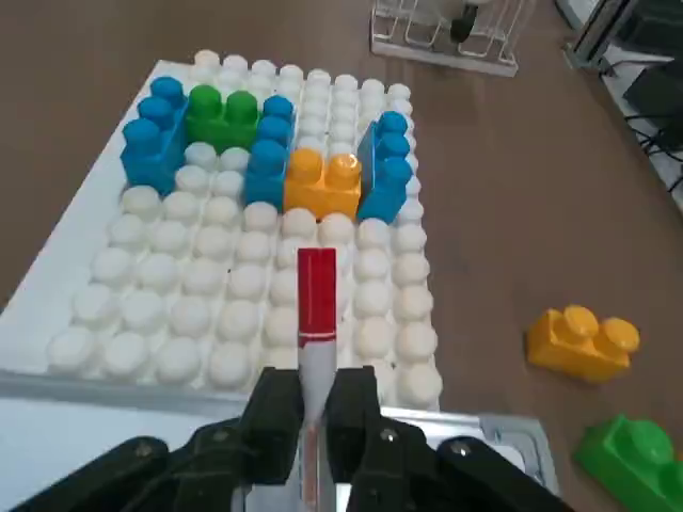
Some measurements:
I want to know how far the baseplate at (217, 305) is from the camera. [inches] Reply in plain English.
Roughly 11.2 in.

Kindly provide the distance between the spot at pixel (181, 310) and the baseplate at (217, 305). [inches] Reply in plain English.
approx 0.9 in

How much farther away does the spot at pixel (188, 198) sit than the spot at pixel (522, 436) (inches)? Reply in plain English.
Around 2.5 in, I think.

Estimate the camera's range to the spot at pixel (181, 310). [inches] Reply in plain English.
10.8 in.

Which is farther away in this picture, the spot at pixel (384, 348) or the spot at pixel (442, 328)? Reply in plain English.
The spot at pixel (442, 328) sits farther back.

Which is closer to the camera if you compare the spot at pixel (411, 125) and the spot at pixel (250, 209)? Reply in plain English.
It's the spot at pixel (250, 209).

